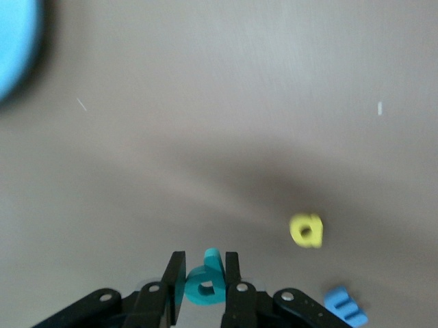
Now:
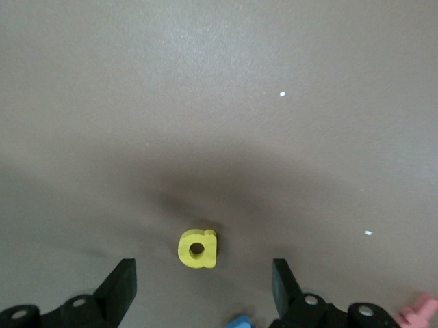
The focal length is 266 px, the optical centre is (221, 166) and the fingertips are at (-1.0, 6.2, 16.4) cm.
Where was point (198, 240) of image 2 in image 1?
[308, 224]
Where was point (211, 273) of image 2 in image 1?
[316, 252]
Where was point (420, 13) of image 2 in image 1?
out of view
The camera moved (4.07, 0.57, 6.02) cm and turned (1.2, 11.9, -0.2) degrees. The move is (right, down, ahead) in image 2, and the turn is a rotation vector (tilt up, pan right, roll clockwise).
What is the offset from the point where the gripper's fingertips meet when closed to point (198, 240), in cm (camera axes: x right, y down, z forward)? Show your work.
In image 1: (308, 224)
Lens distortion: small
Corrected for the turn = (308, 224) rotated by (-1.2, -11.9, 0.2) degrees = (250, 227)
Shift in x = 250 - 198 = 52 px
Pixels from centre = 250 - 221 = 29 px
Depth = (focal length * move right - pixels from centre * move ahead) / shift = (266 * 4.07 - 29 * 6.02) / 52 = (1082.62 - 174.58) / 52 = 908.04 / 52 = 17.5 cm
Right of the camera = (x - centre x) * depth / focal length = (198 - 221) * 17.5 / 266 = -1.5 cm
Down from the camera = (y - centre y) * depth / focal length = (240 - 166) * 17.5 / 266 = 4.9 cm
Offset = (right, down, depth) - fingertips = (-1.5, 4.9, 17.5) - (-1.0, 6.2, 16.4) = (-0.5, -1.3, 1.1) cm
If I closed now, would that point be between the fingertips? maybe
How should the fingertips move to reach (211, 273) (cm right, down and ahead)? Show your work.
In image 1: (316, 252)
Lens distortion: small
Corrected for the turn = (316, 252) rotated by (-1.2, -11.9, 0.2) degrees = (257, 254)
Shift in x = 257 - 211 = 46 px
Pixels from centre = 257 - 221 = 36 px
Depth = (focal length * move right - pixels from centre * move ahead) / shift = (266 * 4.07 - 36 * 6.02) / 46 = (1082.62 - 216.72) / 46 = 865.9 / 46 = 18.8 cm
Right of the camera = (x - centre x) * depth / focal length = (211 - 221) * 18.8 / 266 = -0.7 cm
Down from the camera = (y - centre y) * depth / focal length = (273 - 166) * 18.8 / 266 = 7.6 cm
Offset = (right, down, depth) - fingertips = (-0.7, 7.6, 18.8) - (-1.0, 6.2, 16.4) = (0.3, 1.4, 2.4) cm
If I closed now, would that point be between the fingertips? no
